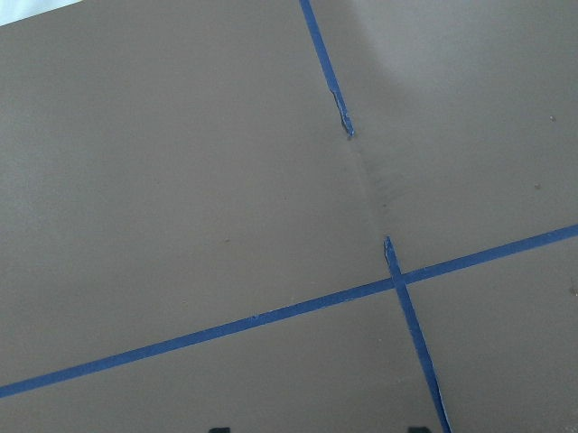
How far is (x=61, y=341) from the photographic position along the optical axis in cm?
39.8

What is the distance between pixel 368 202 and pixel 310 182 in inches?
2.35

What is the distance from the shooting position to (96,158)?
43.5 centimetres

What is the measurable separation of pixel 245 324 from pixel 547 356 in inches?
10.42

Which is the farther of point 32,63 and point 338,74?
point 32,63

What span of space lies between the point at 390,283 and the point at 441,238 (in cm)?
6.3

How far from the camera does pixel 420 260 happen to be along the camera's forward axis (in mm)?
385

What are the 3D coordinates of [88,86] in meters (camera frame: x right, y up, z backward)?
(-0.217, 0.144, -0.454)

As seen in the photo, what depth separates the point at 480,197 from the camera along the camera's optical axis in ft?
1.289

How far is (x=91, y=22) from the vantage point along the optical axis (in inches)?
18.55

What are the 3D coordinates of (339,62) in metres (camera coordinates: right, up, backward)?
(0.051, 0.162, -0.434)

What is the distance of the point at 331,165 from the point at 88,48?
0.993ft

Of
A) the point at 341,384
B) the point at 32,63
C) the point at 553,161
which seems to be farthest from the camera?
the point at 32,63

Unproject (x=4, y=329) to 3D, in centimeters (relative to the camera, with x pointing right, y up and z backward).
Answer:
(-27.6, -10.8, -40.5)

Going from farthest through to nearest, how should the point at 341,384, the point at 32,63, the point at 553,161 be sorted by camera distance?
1. the point at 32,63
2. the point at 553,161
3. the point at 341,384

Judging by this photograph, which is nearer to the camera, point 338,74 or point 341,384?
point 341,384

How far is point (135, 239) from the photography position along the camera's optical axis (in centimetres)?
41.3

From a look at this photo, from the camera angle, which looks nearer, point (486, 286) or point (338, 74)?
point (486, 286)

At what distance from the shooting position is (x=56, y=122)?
0.448m

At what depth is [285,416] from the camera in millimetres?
367

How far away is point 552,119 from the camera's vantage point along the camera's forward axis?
0.404 metres

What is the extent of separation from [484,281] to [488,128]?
5.83 inches

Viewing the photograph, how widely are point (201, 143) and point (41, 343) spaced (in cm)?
24.7
